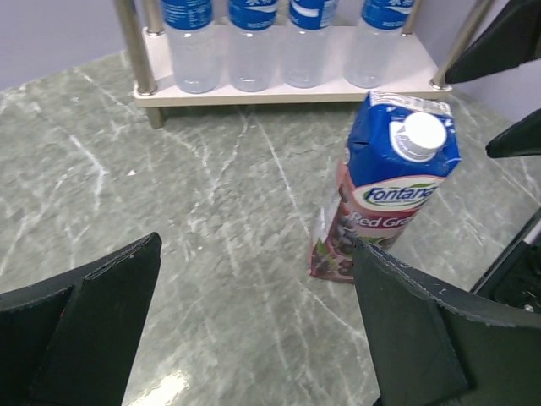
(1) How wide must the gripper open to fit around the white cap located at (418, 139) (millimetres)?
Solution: 36 mm
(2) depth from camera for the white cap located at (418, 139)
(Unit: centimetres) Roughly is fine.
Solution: 21 cm
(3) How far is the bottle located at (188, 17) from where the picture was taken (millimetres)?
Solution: 393 mm
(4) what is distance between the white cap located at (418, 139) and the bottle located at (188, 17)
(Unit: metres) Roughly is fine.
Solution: 0.32 m
